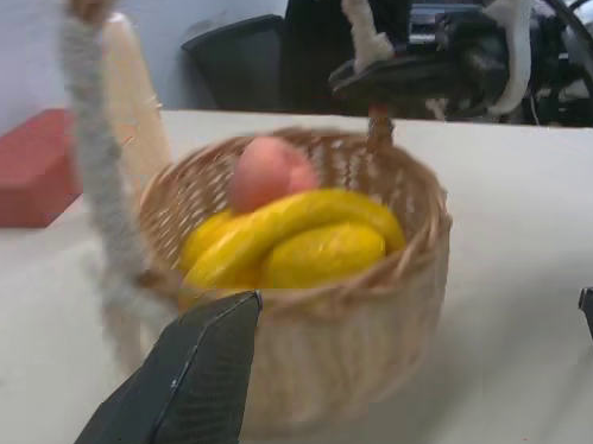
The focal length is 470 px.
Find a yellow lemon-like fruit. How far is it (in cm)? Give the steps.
Position in the image: (321, 253)
Opposite edges: (260, 273), (383, 238)
Size in pixels = sqrt((383 - 260)^2 + (273 - 238)^2) = 128 px
True size: about 7.5 cm
Depth = focal length * true size / size in pixels = 470 * 7.5 / 128 = 27.5 cm
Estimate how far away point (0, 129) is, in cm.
55.8
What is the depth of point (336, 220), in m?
0.284
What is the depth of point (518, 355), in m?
0.330
